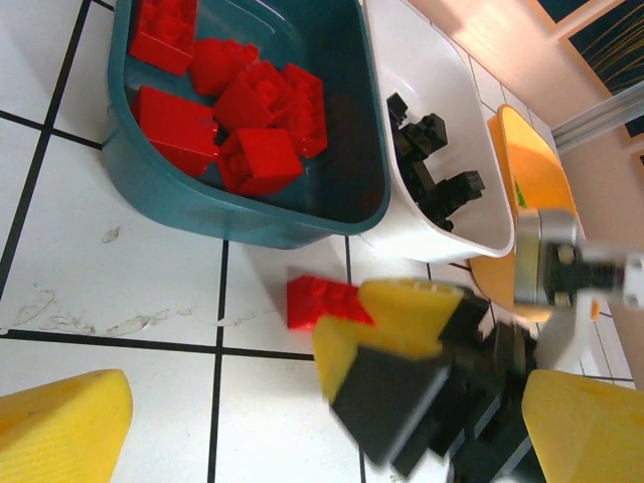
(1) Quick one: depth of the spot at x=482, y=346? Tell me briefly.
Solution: Roughly 214 mm.
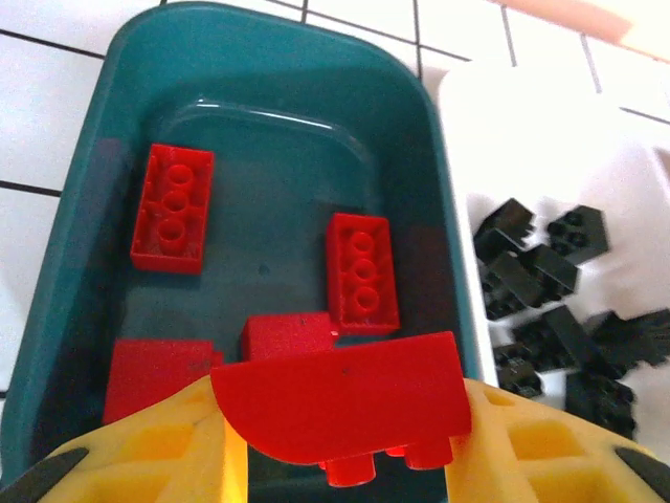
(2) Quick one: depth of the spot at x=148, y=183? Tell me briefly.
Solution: Roughly 206 mm.
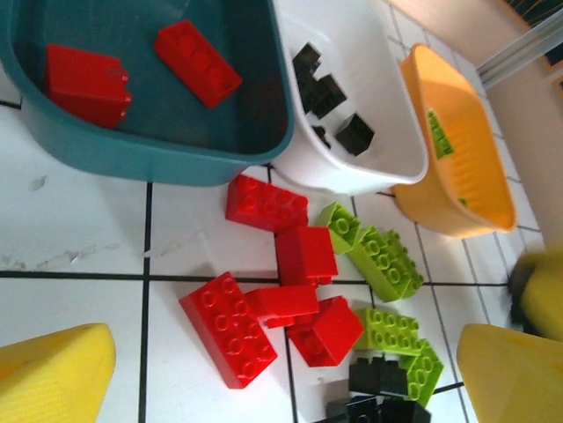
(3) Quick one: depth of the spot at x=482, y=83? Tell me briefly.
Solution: Roughly 804 mm.
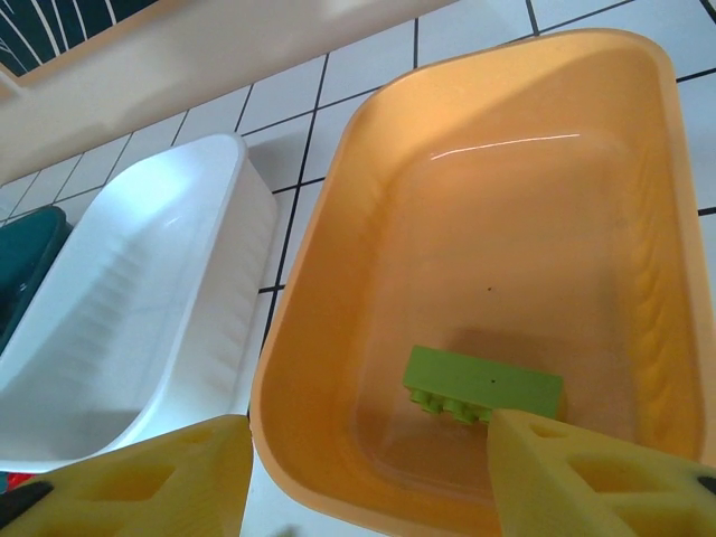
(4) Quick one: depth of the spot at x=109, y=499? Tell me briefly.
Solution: Roughly 64 mm.
